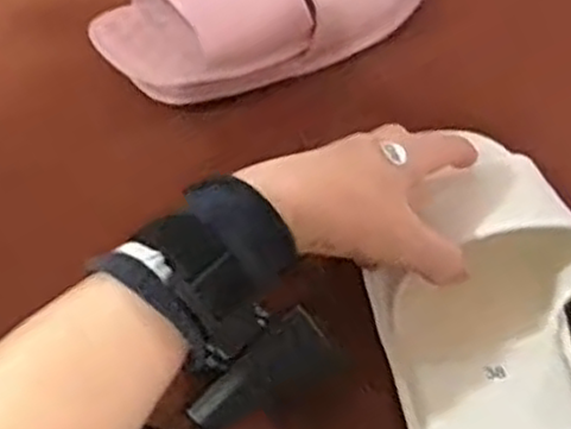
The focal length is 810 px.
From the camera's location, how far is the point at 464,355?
16.39 inches

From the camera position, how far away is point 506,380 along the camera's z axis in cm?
40.7

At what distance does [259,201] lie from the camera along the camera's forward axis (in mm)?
335

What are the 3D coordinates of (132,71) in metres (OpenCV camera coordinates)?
(-0.100, -0.091, 0.538)

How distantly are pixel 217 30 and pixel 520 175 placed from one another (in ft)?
0.690

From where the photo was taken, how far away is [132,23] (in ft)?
1.855

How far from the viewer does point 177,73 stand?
0.533m

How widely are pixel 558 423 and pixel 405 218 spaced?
0.126m

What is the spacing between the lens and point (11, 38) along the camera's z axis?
2.019 ft

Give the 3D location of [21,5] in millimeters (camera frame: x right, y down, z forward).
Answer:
(-201, -157, 637)

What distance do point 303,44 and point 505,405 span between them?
0.917 feet

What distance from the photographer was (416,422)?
393 millimetres

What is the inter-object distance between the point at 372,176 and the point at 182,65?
0.210 meters

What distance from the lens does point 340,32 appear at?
1.861ft

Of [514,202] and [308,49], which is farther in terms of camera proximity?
[308,49]

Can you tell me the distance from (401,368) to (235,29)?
25.0 cm

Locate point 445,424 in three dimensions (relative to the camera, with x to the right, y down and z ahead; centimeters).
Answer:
(7.9, 10.3, 39.1)

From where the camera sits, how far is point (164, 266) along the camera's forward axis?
1.026 feet

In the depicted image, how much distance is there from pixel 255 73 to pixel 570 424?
297 millimetres
